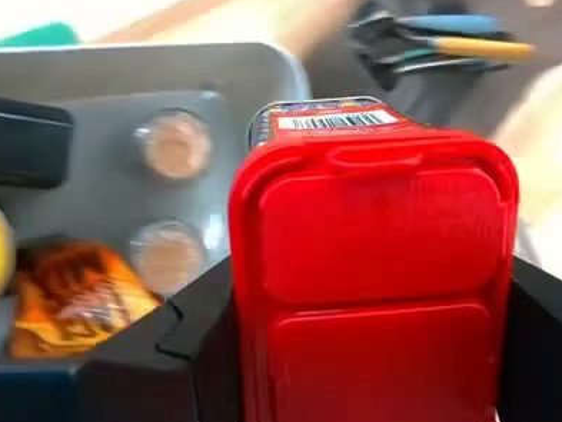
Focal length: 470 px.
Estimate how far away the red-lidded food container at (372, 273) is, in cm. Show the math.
Actual span ≈ 4.4 cm
Edges: (232, 265), (511, 265)
Span in the image = 511 - 232 = 279 px
Distance from the camera = focal length · actual span / span in the image = 470 · 4.4 / 279 = 7.4 cm
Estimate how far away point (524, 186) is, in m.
0.442
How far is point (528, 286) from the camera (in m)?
0.079
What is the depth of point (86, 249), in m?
0.213
